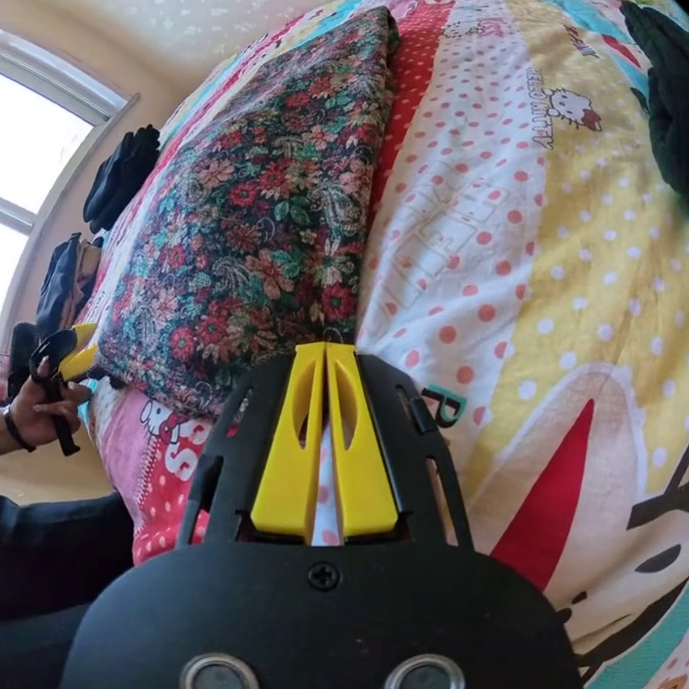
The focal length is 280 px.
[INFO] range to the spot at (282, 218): 18.6 cm
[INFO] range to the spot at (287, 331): 17.1 cm
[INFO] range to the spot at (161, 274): 21.2 cm
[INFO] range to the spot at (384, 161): 18.8 cm
